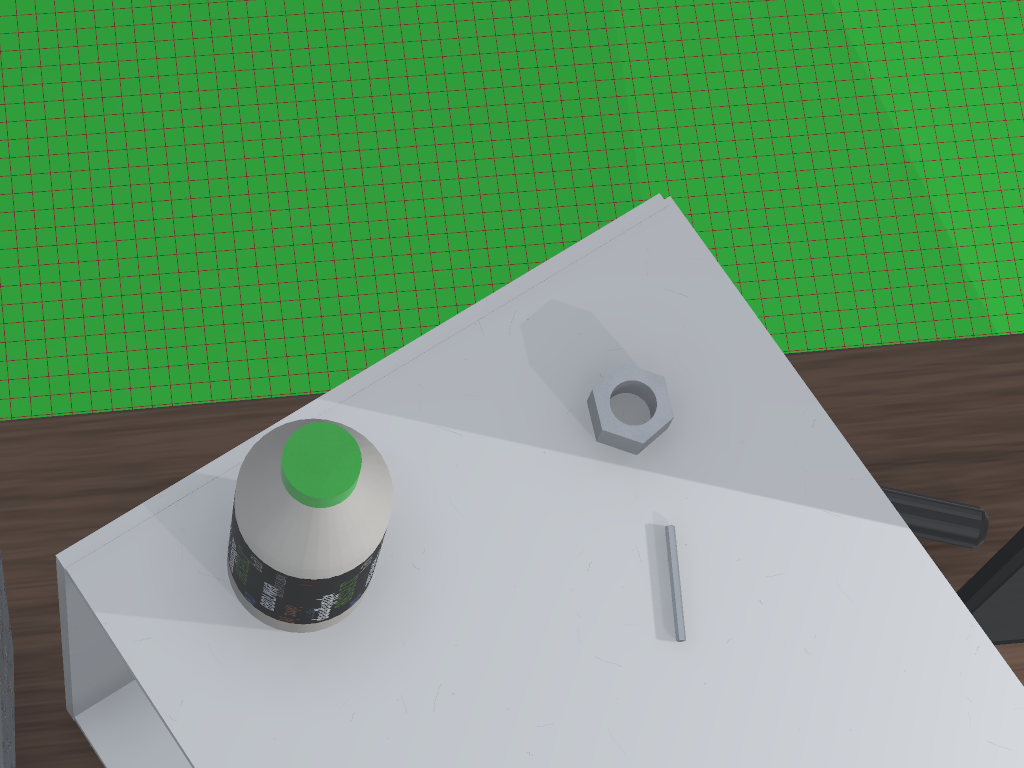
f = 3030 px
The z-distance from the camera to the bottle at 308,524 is 1.15 meters.
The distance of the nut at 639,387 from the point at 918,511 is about 0.34 meters.
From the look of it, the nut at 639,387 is 1.30 meters from the camera.
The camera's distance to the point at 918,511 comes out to 1.60 meters.
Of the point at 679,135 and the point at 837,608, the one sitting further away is the point at 679,135.
